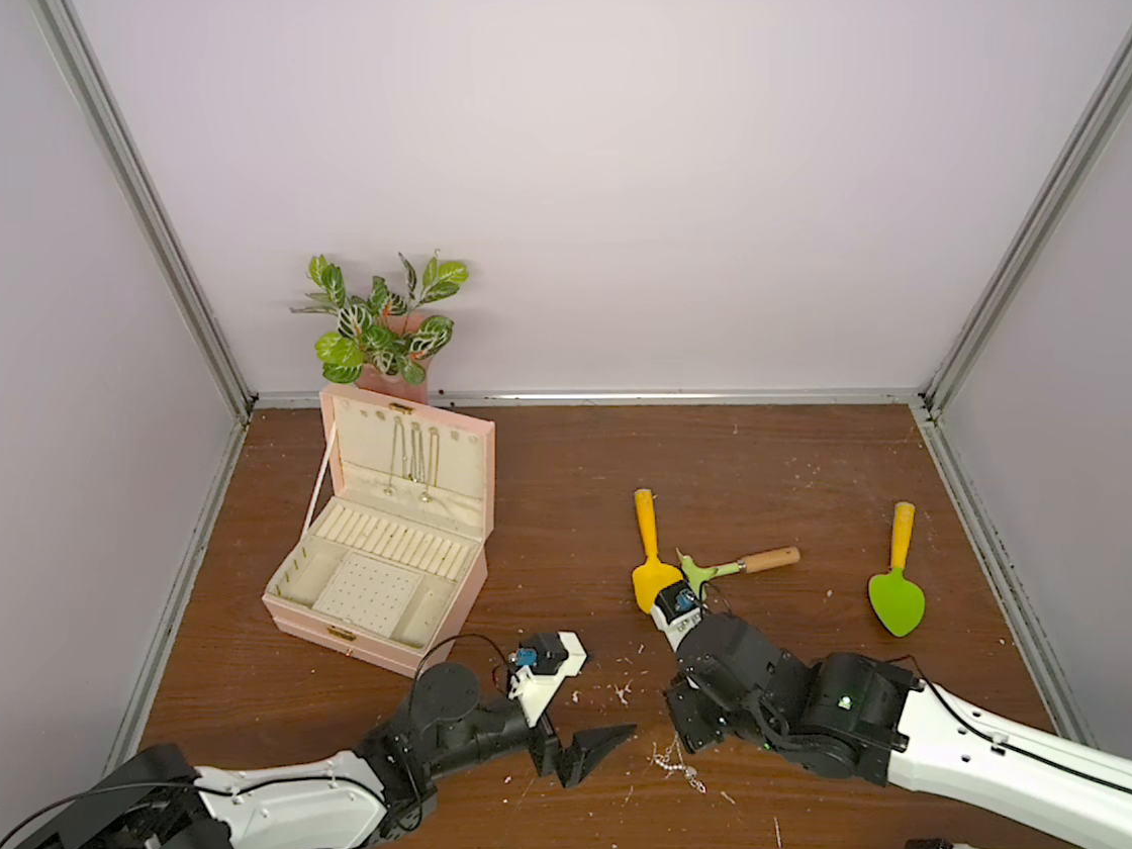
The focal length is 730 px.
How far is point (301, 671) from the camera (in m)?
0.938
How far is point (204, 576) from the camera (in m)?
1.037
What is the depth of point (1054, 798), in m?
0.452
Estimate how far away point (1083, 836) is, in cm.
45.6
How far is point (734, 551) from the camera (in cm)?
103.8
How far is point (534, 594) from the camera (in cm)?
99.9
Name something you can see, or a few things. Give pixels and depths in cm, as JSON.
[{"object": "potted plant pink vase", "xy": [382, 343], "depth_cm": 90.6}]
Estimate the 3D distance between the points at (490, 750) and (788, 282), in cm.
80.3
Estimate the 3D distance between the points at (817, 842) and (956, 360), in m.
0.783
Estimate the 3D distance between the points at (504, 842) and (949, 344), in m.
1.002
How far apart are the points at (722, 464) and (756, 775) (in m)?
0.473
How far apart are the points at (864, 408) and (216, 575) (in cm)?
105.5
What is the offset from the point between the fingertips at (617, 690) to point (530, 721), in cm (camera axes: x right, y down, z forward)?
-8.9, 1.1, -5.9
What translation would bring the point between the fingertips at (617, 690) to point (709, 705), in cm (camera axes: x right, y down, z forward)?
7.3, -1.8, -10.3
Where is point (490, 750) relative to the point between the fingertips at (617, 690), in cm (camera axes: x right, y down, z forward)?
-12.6, 3.4, -7.1
